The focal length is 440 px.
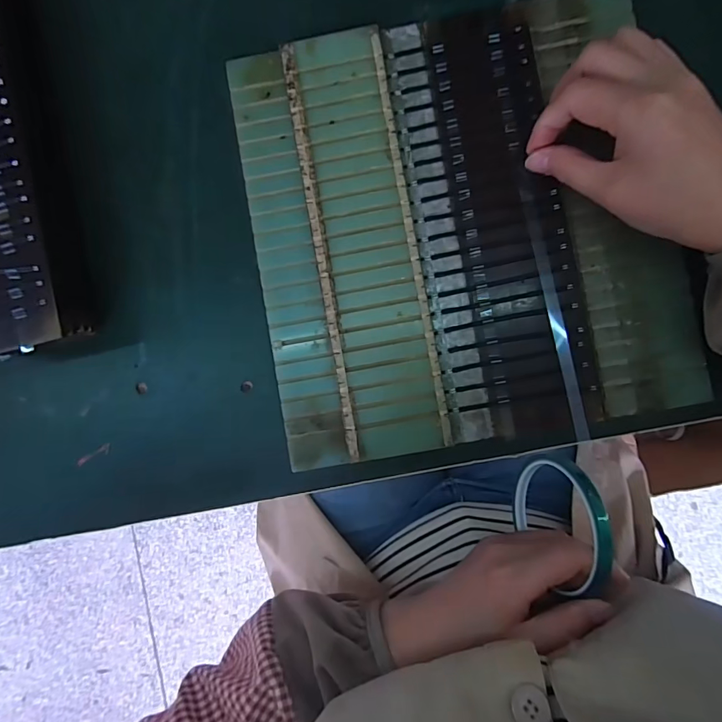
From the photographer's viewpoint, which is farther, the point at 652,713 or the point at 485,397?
the point at 485,397

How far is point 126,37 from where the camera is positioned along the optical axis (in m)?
0.303

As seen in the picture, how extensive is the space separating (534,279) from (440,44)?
6.37 inches

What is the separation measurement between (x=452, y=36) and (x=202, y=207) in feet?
0.640

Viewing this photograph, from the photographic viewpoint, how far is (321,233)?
275mm

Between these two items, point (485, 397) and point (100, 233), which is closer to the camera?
point (485, 397)

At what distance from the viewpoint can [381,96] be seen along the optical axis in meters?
0.273

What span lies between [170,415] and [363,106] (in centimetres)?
23.4

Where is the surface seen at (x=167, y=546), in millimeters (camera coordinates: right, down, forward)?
(-451, 436, 1060)

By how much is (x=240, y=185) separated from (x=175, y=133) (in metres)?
0.059

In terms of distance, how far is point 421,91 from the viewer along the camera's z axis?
0.276 metres

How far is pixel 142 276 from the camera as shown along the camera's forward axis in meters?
0.296

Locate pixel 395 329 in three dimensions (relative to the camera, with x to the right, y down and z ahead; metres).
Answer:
(0.022, -0.019, 0.270)

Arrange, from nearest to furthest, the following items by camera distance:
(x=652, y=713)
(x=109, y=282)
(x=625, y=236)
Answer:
(x=652, y=713) → (x=625, y=236) → (x=109, y=282)

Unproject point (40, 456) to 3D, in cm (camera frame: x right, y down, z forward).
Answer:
(-20.9, 6.3, 29.9)

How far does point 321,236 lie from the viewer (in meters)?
0.275

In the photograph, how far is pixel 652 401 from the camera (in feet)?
0.847

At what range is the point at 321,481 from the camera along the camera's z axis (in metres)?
0.277

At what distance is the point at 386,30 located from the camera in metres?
0.278

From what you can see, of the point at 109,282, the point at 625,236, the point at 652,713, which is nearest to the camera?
the point at 652,713

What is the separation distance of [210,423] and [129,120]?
0.685 ft

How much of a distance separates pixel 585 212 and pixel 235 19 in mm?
260

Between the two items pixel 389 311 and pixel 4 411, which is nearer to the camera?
pixel 389 311
